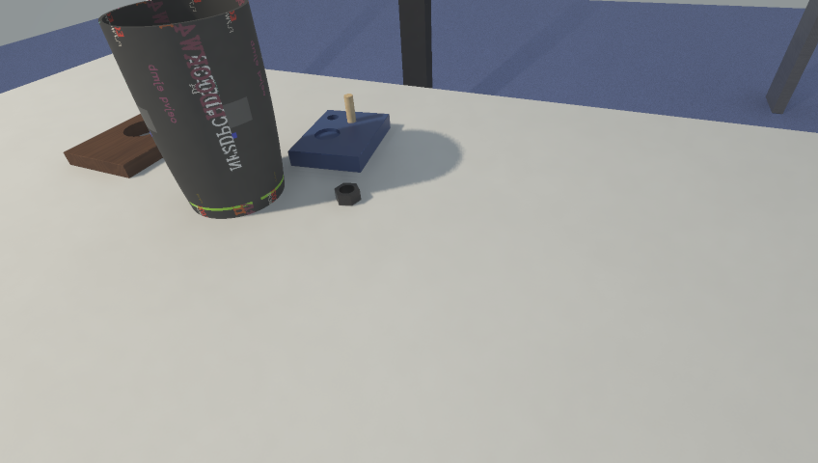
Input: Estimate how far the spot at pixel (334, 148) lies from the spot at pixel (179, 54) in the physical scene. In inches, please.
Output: 5
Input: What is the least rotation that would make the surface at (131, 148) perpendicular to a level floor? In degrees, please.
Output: 90
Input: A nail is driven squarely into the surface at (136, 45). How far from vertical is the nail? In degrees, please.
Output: 90
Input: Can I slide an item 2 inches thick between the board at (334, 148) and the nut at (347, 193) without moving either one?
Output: no
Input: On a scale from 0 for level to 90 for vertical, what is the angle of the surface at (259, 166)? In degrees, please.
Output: 85
